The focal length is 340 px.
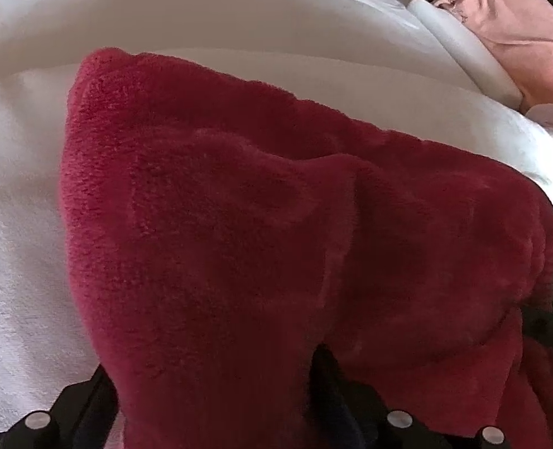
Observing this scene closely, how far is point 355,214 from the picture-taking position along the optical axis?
12.1 centimetres

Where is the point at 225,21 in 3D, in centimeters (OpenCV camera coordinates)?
(-8.1, -40.1, 59.0)

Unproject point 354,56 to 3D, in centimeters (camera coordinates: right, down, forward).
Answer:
(17.2, -34.9, 64.9)

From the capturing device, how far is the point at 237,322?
0.277 feet

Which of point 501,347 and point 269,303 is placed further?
point 501,347

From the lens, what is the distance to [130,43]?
18.92 inches

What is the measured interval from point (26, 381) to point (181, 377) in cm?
10.6

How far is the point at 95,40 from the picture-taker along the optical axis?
0.466 metres

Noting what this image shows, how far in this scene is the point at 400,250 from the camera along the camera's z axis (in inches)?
4.94

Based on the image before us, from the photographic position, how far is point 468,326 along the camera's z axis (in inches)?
5.43

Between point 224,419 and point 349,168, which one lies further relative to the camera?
point 349,168

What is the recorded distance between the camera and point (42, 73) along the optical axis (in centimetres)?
19.1

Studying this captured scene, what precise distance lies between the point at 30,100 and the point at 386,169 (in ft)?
0.720

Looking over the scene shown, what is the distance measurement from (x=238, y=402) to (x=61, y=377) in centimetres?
10.1

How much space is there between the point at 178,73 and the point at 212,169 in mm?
42

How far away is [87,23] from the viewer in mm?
492

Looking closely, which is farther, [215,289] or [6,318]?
[6,318]

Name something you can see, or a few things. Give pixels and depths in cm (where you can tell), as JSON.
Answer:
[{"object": "pants", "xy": [249, 251], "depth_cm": 9.0}, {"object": "pink pillow", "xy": [523, 34]}]
